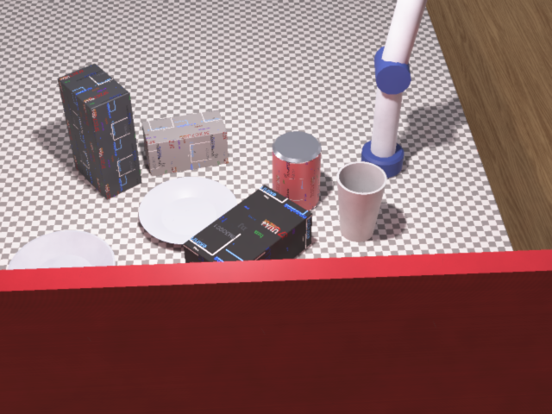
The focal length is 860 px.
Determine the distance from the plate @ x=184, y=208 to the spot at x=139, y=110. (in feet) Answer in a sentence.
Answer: In the real scene, the plate @ x=184, y=208 and the spot at x=139, y=110 are separated by 0.9 feet, point to point.
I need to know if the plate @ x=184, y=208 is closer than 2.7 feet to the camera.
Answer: No.
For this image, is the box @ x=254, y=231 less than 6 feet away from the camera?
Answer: Yes.
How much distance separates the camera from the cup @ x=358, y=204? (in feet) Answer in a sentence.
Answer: The camera sees the cup @ x=358, y=204 at a depth of 4.0 feet.
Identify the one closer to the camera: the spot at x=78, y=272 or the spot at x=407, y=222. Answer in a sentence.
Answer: Between the spot at x=407, y=222 and the spot at x=78, y=272, the nearer to the camera turns out to be the spot at x=78, y=272.
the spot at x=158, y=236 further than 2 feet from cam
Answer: Yes.
